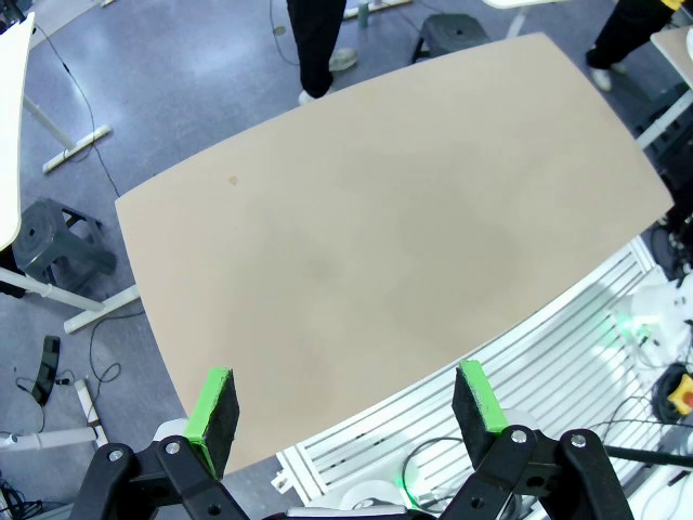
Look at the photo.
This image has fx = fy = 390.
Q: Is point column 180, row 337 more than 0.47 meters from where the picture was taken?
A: yes
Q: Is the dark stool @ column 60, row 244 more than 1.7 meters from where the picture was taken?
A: no
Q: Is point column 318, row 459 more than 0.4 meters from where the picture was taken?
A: yes
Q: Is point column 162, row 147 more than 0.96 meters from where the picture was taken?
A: yes
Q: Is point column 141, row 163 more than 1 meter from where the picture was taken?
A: yes
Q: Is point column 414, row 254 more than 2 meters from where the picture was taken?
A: no
